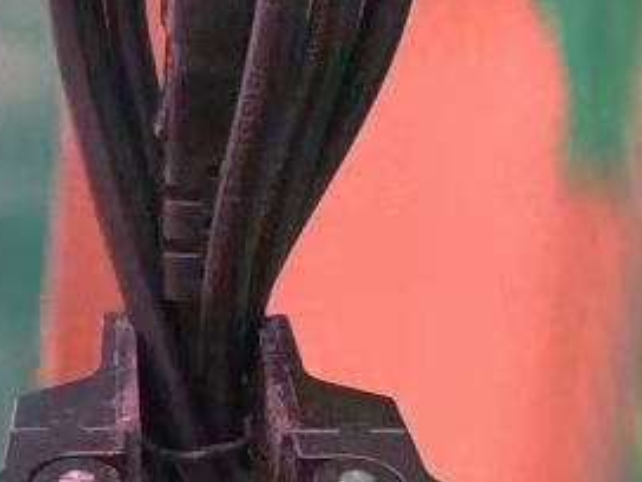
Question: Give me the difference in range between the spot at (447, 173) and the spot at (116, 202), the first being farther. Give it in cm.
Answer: 14.6 cm

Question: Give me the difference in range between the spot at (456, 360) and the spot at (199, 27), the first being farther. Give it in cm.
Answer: 14.7 cm

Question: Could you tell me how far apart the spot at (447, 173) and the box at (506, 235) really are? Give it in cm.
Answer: 2.4 cm

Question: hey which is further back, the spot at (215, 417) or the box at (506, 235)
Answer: the box at (506, 235)

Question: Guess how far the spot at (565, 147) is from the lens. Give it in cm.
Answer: 27.4 cm

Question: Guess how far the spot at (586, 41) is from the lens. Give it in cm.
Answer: 27.1 cm

